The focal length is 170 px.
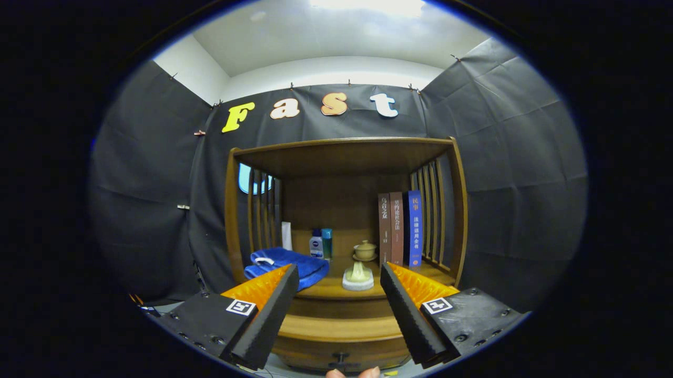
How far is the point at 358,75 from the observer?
3.926 feet

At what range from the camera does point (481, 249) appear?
24.80 inches

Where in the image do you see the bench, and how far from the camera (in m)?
(336, 290), 0.344 m

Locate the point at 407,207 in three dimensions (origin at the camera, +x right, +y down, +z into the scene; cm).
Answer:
(19.8, 3.8, 48.2)

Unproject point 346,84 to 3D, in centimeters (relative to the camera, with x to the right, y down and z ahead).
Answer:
(5.1, -108.3, 116.1)

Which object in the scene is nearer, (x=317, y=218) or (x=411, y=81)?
(x=317, y=218)

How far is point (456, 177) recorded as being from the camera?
32.6cm

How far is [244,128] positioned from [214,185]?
0.54 meters

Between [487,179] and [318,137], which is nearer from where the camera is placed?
[487,179]

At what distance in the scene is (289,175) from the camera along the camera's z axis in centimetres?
61.9

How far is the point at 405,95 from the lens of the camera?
3.707 ft

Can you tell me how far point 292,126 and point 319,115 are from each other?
8.70 inches

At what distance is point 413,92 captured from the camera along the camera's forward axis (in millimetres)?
1134

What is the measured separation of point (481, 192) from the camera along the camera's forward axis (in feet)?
2.20

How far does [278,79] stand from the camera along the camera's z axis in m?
1.21

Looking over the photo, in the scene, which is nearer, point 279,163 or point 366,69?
point 279,163

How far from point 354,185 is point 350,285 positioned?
43.7cm

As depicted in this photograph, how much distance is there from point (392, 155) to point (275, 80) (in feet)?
5.26
